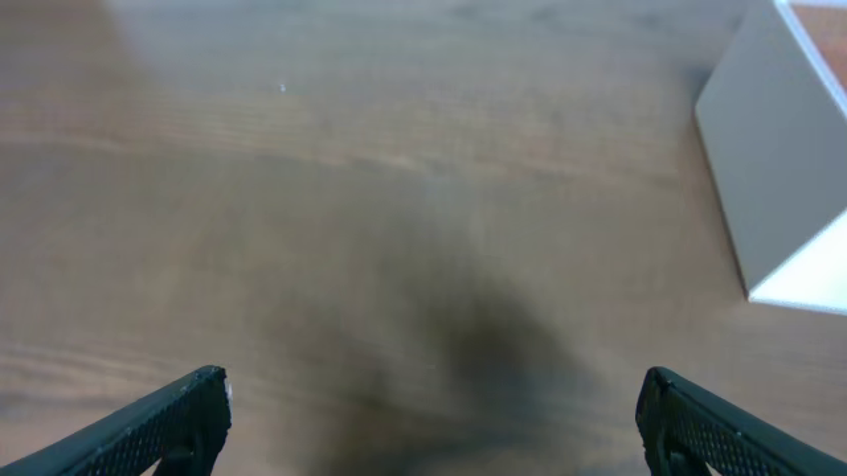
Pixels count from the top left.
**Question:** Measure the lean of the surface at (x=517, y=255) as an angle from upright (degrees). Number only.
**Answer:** 90

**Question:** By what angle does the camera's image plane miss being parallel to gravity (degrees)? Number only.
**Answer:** 53

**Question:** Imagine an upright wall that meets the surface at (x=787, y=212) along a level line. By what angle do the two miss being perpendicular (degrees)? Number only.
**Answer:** 88

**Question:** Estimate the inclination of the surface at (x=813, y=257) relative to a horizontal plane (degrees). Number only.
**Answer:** 88

